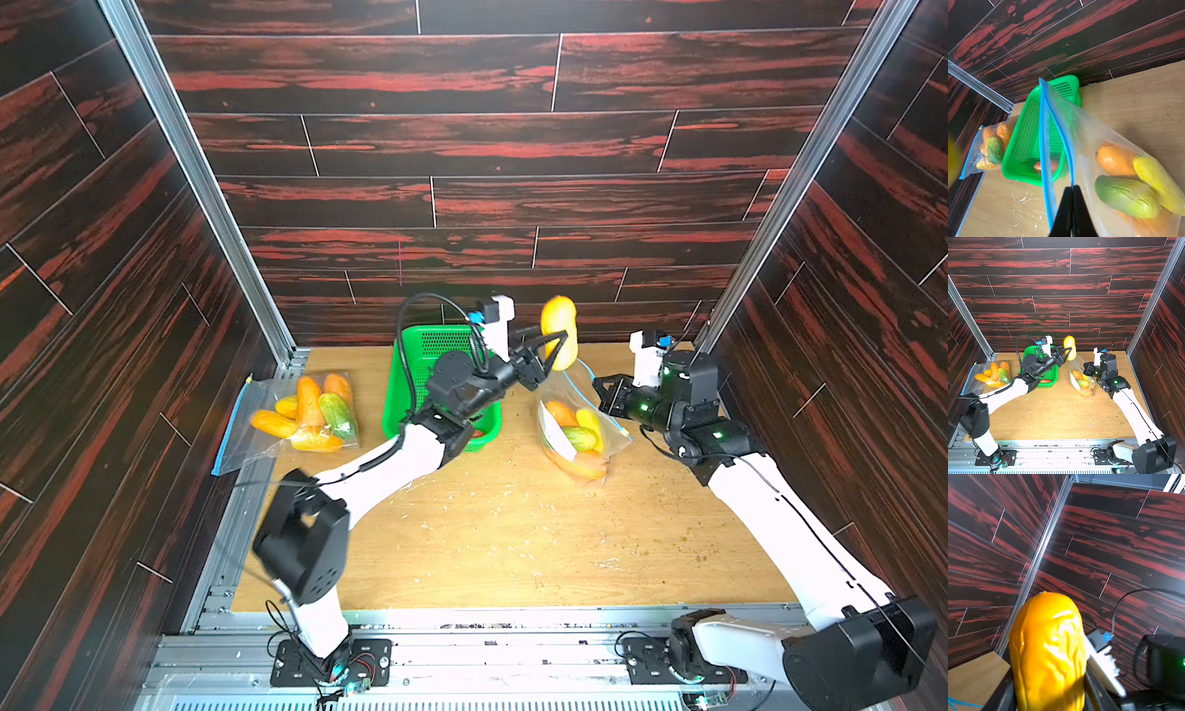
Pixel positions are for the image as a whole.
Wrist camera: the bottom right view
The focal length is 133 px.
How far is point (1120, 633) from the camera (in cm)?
52.7
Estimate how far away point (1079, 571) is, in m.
0.611
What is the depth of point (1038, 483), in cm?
50.4
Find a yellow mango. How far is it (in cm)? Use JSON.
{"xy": [1047, 654], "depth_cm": 6.9}
